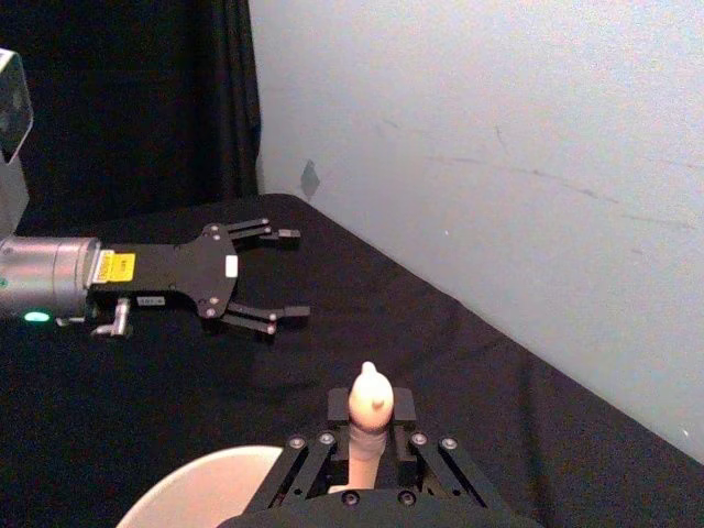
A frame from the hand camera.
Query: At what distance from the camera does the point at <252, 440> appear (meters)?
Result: About 0.343 m.
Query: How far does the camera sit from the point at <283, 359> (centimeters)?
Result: About 42.7 cm.
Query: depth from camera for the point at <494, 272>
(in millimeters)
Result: About 476 mm.
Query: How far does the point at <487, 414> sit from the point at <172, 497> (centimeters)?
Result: About 25.6 cm.
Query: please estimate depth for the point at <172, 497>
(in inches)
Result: About 9.2 in.
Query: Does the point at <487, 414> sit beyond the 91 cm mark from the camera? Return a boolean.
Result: False
